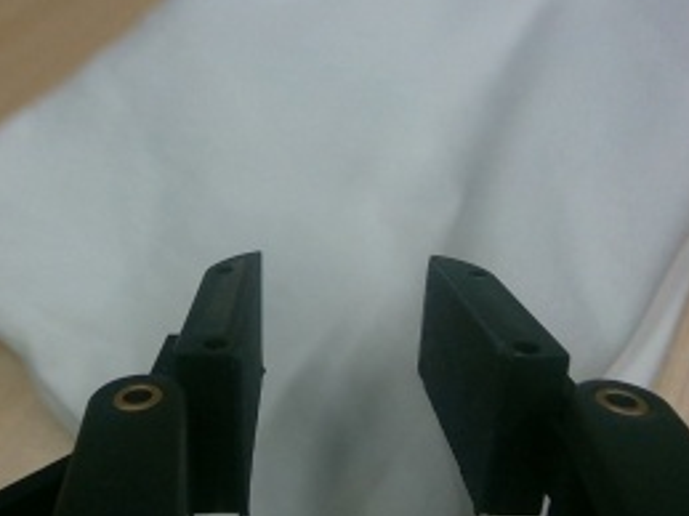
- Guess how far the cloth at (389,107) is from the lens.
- 173 mm or so.
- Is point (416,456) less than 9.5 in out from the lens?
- Yes
